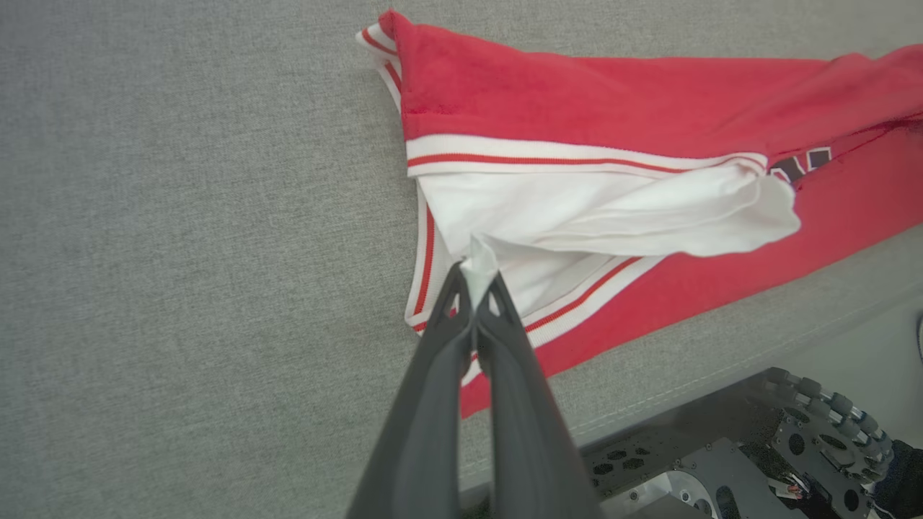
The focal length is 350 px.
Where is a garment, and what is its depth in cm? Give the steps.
Position in the image: (683, 141)
Edges: (626, 340), (644, 59)
Size in the image = sqrt((644 - 626)**2 + (340 - 59)**2) = 282 px
Real size ~ 16.7 cm
Distance = focal length * real size / size in the image = 350 * 16.7 / 282 = 20.7 cm
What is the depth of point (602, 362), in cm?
19.2
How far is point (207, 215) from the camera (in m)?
0.162
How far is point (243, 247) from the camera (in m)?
0.164
